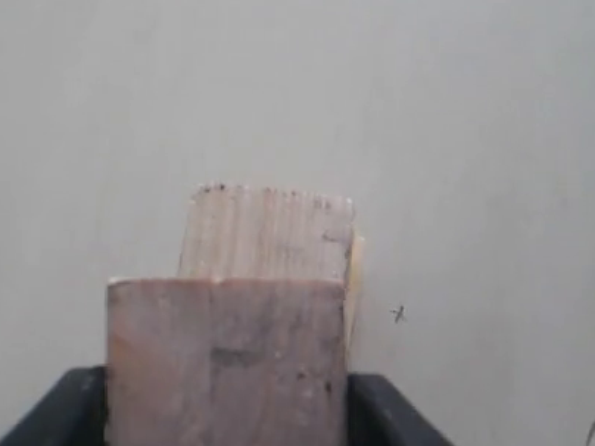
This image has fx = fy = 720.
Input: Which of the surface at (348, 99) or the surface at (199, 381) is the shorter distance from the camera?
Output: the surface at (199, 381)
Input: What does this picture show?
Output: Two worn, wooden-looking blocks, one in front of the other, are seen against a plain grey surface, with dark gripper fingers at the bottom edge.
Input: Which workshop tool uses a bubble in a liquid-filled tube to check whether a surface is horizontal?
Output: A spirit level
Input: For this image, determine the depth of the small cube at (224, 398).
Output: 4 inches
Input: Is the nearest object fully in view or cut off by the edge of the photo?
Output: It is cut off by the bottom edge of the photo.
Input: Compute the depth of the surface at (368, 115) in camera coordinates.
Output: 17 inches
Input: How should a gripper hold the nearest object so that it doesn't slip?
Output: Grip it squarely on two opposite flat sides with steady, even pressure.
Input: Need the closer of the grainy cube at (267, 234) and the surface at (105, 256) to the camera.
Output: the grainy cube at (267, 234)
